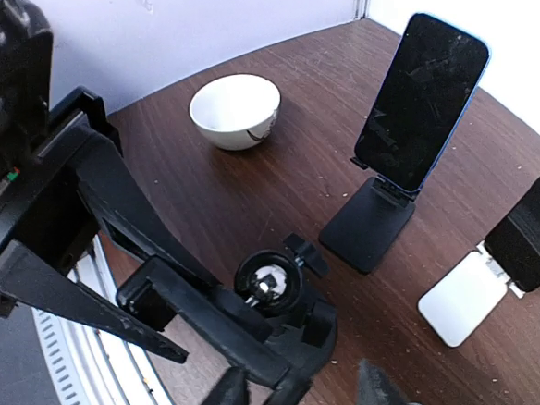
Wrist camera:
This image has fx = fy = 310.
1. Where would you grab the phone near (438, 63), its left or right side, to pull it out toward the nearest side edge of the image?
right
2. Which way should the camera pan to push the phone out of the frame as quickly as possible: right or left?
left
